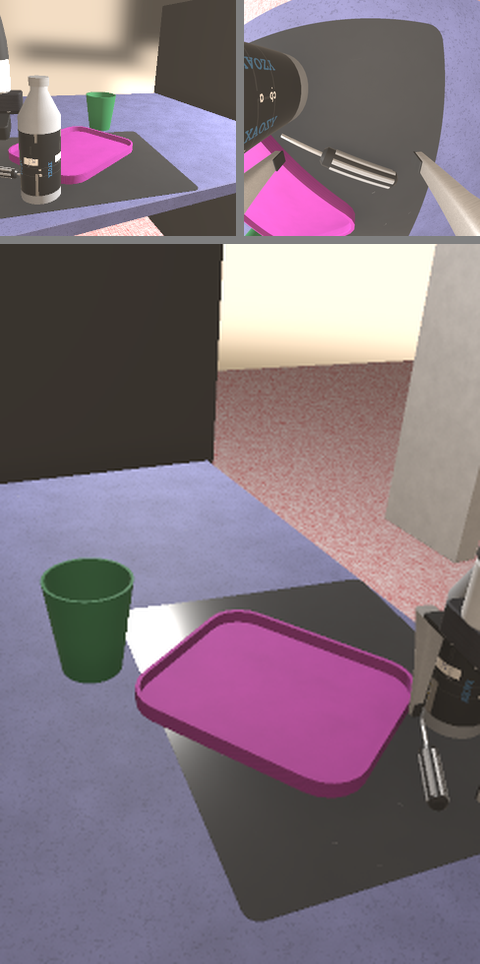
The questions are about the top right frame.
Q1. Say the depth of the screwdriver at pixel x=352, y=165. Measure in m. A rough figure will do. Just the number.
A1. 0.11

Q2. For this image, determine the depth of the tray at pixel x=288, y=198. Measure in m. A rough figure will do. Just the number.
A2. 0.14

Q3. Let me know the depth of pixel x=379, y=20. Measure in m. A rough figure will do. Just the number.
A3. 0.09

